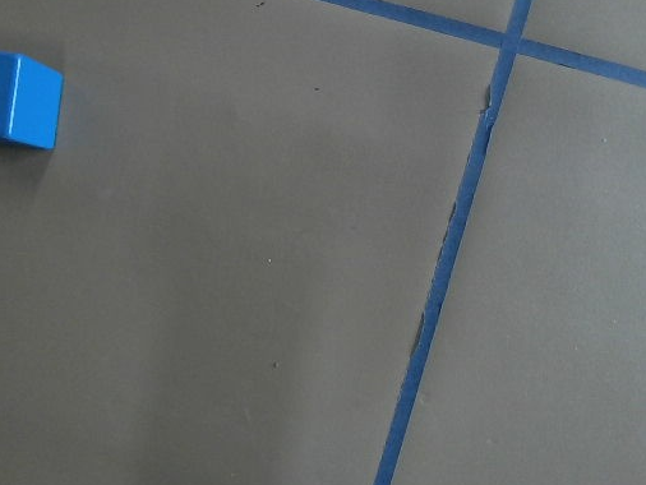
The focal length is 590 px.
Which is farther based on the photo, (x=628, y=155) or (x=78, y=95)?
(x=78, y=95)

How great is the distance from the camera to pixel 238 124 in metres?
0.377

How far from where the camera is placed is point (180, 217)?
38.2 centimetres

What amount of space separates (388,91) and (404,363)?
0.172m

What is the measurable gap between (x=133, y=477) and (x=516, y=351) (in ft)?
0.841

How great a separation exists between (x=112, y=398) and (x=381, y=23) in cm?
29.5

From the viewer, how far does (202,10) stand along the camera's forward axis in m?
0.378

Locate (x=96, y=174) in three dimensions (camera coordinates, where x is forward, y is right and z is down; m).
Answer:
(0.386, -0.146, -0.044)

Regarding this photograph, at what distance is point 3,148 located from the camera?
391 millimetres

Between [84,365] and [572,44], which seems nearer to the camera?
[572,44]

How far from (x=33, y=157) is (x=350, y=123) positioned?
0.207m

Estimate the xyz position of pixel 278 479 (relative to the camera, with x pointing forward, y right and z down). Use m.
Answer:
(0.380, -0.028, 0.150)

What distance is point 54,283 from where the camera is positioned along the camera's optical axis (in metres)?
0.389

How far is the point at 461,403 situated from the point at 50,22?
361 mm

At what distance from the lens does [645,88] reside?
1.169 ft

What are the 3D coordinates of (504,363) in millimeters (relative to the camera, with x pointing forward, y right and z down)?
(367, 114, 75)

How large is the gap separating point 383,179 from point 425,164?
0.092ft

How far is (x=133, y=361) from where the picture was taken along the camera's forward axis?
15.20 inches

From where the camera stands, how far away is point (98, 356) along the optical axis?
0.388 metres

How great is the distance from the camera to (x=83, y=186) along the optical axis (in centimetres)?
38.7
